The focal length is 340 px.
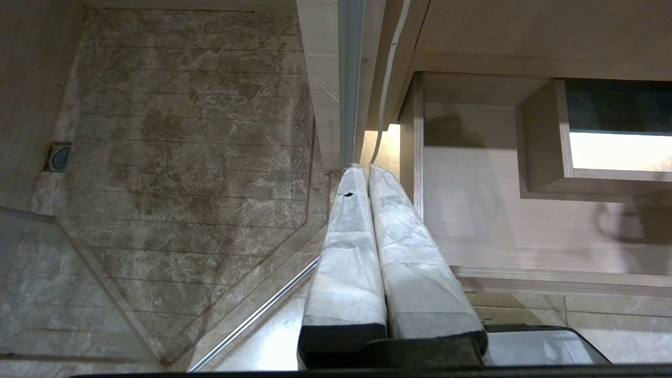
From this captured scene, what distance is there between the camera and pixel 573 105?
754 mm

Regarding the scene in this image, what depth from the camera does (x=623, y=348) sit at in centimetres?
84.6

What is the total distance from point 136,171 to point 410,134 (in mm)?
773

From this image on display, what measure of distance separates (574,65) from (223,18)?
3.277 ft

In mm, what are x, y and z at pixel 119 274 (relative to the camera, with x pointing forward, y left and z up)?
(875, 555, -211)

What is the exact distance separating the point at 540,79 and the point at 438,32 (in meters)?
0.26

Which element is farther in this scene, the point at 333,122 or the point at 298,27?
the point at 298,27

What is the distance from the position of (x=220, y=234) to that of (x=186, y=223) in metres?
0.10

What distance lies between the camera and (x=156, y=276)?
0.87 m

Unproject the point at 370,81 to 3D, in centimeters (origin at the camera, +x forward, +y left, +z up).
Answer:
(48.9, -5.2, 16.0)

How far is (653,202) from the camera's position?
2.237 ft

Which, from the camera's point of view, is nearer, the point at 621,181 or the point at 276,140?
the point at 621,181

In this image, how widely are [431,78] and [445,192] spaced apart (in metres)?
0.22

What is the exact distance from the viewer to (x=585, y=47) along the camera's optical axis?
0.47 meters

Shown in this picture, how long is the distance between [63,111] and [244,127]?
1.810ft

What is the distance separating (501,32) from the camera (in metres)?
0.45

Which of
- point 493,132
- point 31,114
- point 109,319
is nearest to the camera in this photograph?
point 493,132

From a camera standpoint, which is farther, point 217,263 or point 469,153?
point 217,263

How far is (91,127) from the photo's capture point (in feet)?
3.26

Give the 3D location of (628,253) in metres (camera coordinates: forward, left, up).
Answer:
(0.657, -0.573, -0.117)

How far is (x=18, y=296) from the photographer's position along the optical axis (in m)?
0.88

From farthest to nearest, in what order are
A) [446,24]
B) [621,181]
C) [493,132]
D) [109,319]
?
[109,319], [493,132], [621,181], [446,24]

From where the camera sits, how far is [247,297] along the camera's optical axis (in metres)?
0.86
